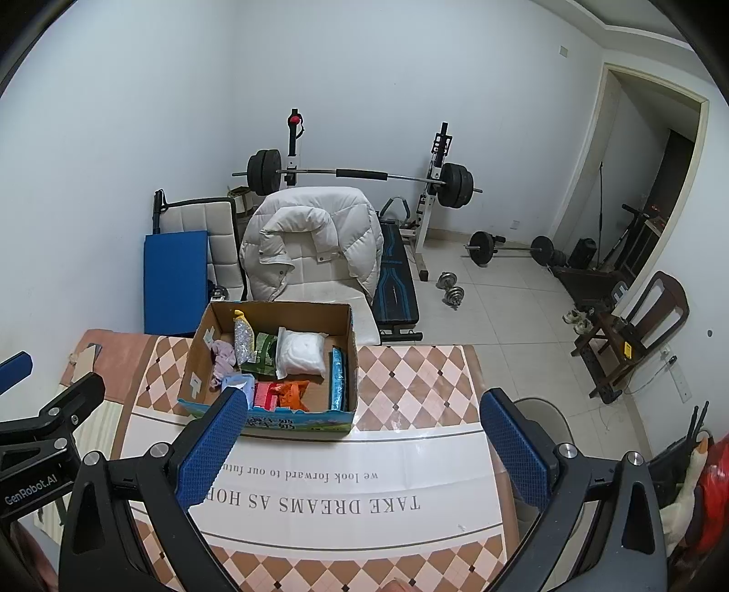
Question: Looking at this photo, what's the depth of the spot at (480, 114)? (Unit: centimeters)
Answer: 156.3 cm

Question: I want the one farther from the camera, the spot at (444, 88) or the spot at (239, 385).
Answer: The spot at (444, 88)

Question: Tell me which of the spot at (506, 155) and the spot at (151, 167) sits nearer to the lens.
Answer: The spot at (151, 167)

